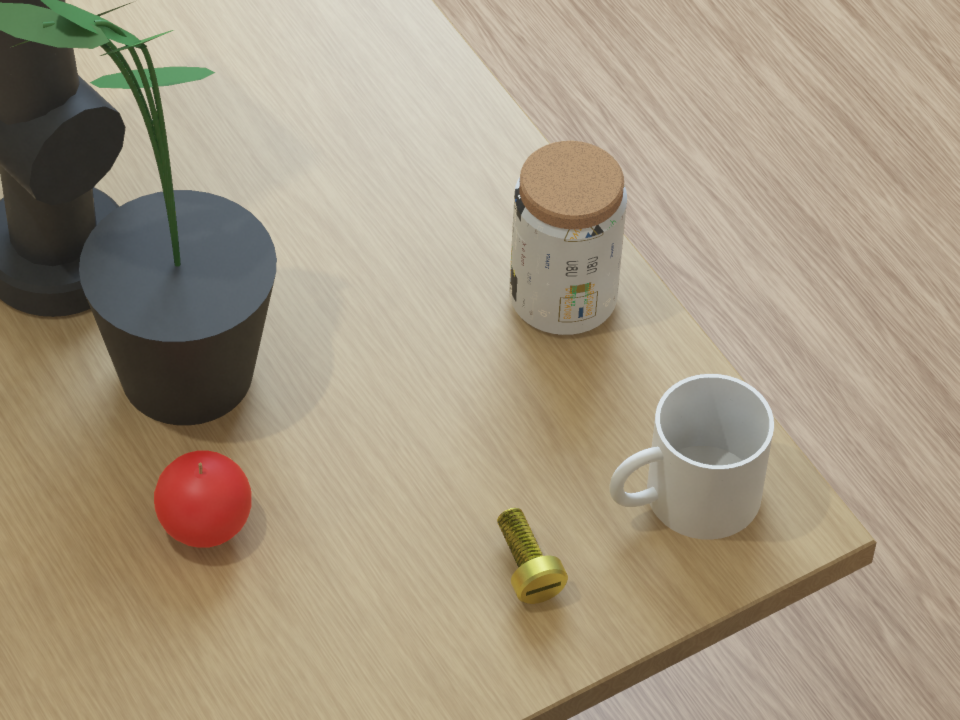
Operator: Looking at this photo, would you say the jar located at [567, 237] is nearer to the camera than the surface at [802, 436]?
Robot: yes
Operator: Looking at this photo, would you say the mug located at [704, 457] is nearer to the camera than the surface at [605, 138]?
Robot: yes
Operator: Looking at this photo, would you say the surface at [774, 390] is nearer to the camera than the surface at [577, 156]?
Robot: no
Operator: How much distance separates the camera from the bolt located at [532, 565]? A rough figure will do.
Robot: About 2.1 meters.
